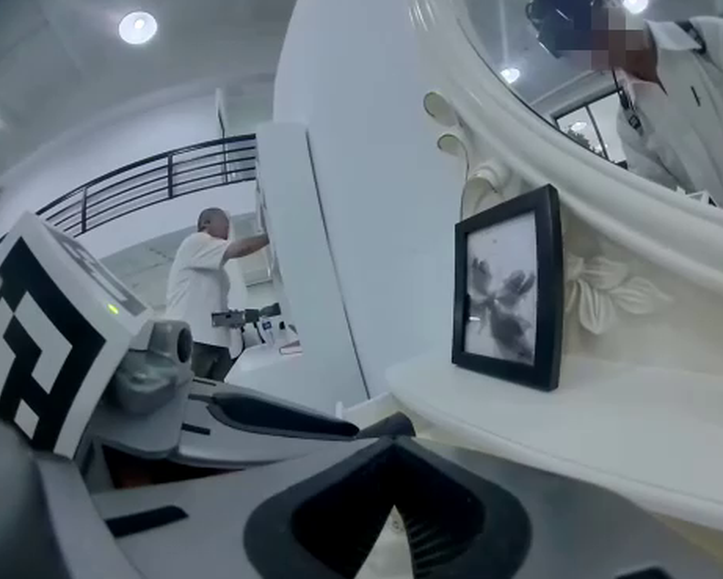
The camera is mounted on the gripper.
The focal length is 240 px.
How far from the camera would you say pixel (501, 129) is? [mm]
182 millimetres
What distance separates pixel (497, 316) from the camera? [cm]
18.4 centimetres
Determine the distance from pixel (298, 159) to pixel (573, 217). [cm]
126.4 centimetres
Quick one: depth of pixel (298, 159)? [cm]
114.6 centimetres
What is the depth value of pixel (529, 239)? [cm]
15.9 centimetres
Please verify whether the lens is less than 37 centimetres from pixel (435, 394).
yes
